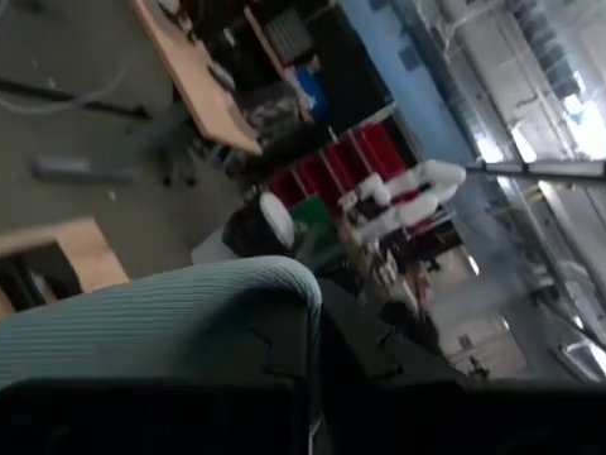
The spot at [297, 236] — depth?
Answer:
From the lens, the spot at [297, 236] is about 2.67 m away.
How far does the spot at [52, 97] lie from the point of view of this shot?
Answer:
The depth of the spot at [52, 97] is 2.01 m.
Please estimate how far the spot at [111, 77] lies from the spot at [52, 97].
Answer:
Measured in 3D, the distance from the spot at [111, 77] to the spot at [52, 97] is 0.77 m.
